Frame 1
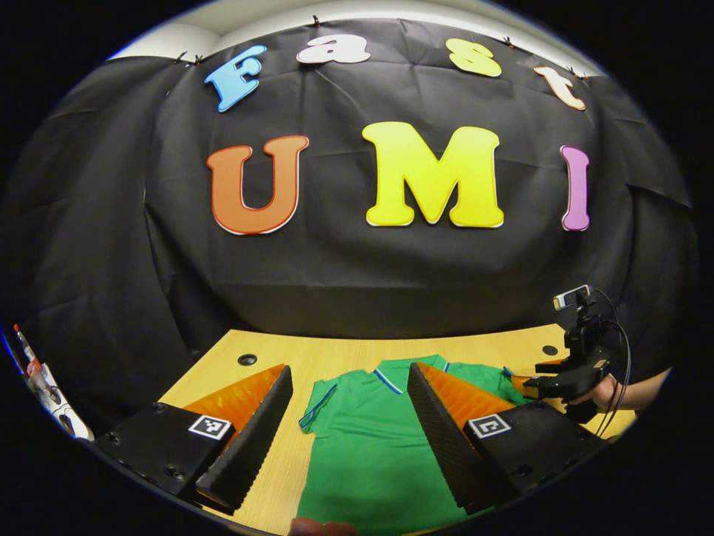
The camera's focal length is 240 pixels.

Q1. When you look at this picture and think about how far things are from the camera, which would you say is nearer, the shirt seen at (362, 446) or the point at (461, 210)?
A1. The shirt seen at (362, 446)

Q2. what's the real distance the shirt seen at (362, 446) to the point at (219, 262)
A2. About 0.625 m

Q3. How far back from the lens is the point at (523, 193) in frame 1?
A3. About 0.467 m

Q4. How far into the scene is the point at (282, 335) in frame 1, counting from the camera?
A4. About 0.647 m

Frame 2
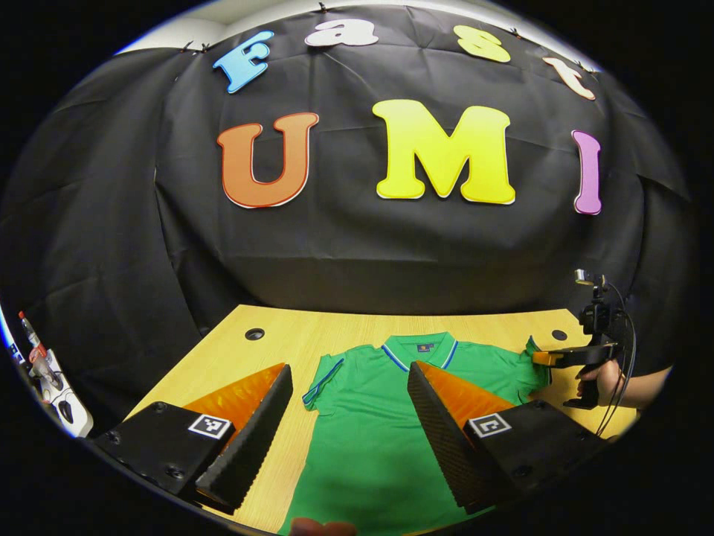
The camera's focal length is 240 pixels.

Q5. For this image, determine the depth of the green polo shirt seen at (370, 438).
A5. About 0.271 m

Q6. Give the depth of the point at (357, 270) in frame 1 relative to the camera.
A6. About 0.570 m

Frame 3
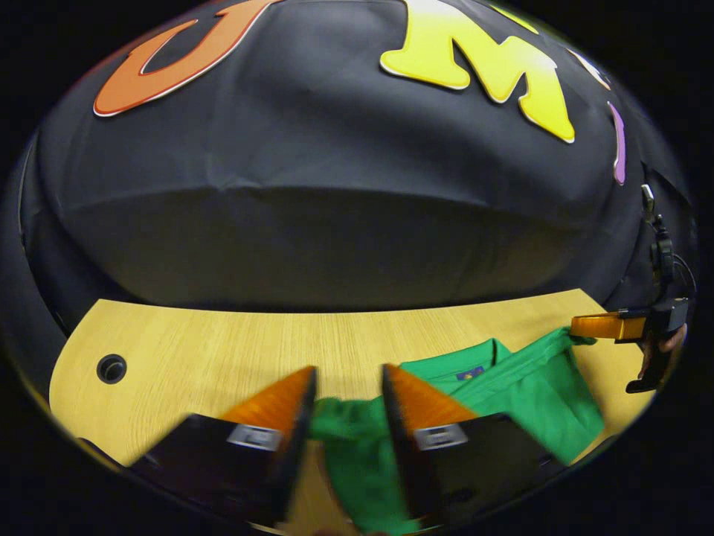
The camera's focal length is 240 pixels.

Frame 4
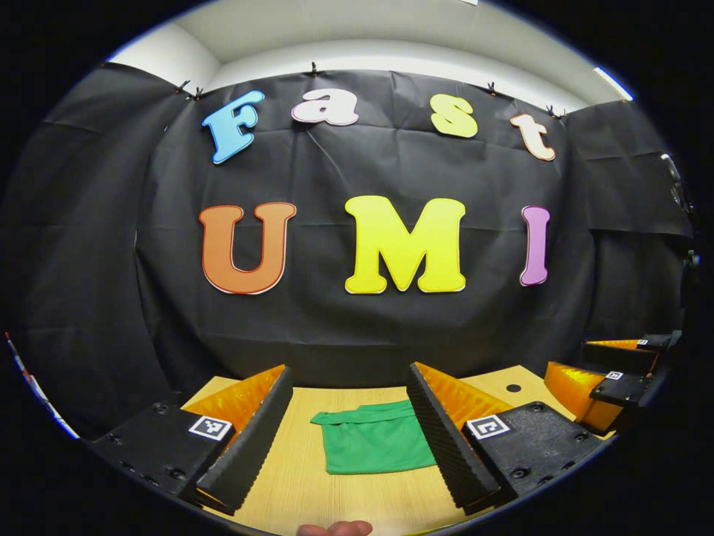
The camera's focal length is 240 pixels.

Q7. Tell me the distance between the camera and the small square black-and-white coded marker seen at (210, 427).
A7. About 0.052 m

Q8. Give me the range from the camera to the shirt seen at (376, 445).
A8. About 0.364 m

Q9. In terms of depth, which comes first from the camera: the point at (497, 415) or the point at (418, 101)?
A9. The point at (497, 415)

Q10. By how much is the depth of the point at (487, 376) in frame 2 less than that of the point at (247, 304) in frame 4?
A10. 0.217 m

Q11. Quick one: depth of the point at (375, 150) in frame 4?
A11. About 0.587 m

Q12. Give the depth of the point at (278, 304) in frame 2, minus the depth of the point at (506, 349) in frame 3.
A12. 0.445 m

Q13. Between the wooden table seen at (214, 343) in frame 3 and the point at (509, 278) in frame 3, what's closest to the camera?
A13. The wooden table seen at (214, 343) in frame 3

